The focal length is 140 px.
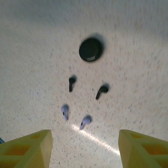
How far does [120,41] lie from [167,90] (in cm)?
11.4

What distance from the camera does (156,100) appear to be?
22.2 centimetres

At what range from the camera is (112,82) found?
0.257 m

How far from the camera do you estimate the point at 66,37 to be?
31.0cm

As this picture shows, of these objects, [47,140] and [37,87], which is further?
[37,87]

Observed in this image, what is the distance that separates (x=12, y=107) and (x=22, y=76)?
0.100 meters

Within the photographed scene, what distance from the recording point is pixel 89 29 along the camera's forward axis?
0.928 feet

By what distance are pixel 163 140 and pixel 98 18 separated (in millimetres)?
258

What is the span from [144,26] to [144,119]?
159 millimetres

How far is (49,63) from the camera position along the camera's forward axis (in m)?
0.332

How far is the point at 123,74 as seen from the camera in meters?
0.248

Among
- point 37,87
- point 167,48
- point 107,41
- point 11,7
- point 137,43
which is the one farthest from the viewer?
point 11,7

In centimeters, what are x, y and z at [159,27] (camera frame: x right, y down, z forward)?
(12.3, -9.1, 22.2)

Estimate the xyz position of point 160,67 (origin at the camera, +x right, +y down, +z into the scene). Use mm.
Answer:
(123, -26, 221)

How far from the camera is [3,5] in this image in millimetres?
428

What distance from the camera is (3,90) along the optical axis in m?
0.421

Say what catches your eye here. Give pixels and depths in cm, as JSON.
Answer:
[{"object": "black case", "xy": [91, 49], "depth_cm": 25.8}]

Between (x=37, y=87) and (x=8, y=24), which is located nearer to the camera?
(x=37, y=87)
